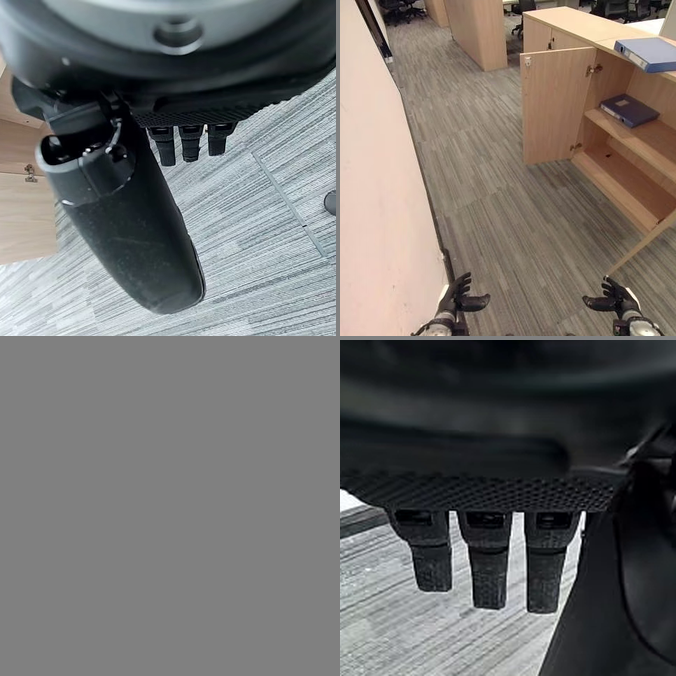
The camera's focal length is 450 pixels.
* **d_depth(point x=343, y=626, point x=432, y=573) (inches):** 18
* **camera proximity point x=441, y=547 vs point x=625, y=495:** point x=625, y=495
* **point x=443, y=486 depth (inches):** 3
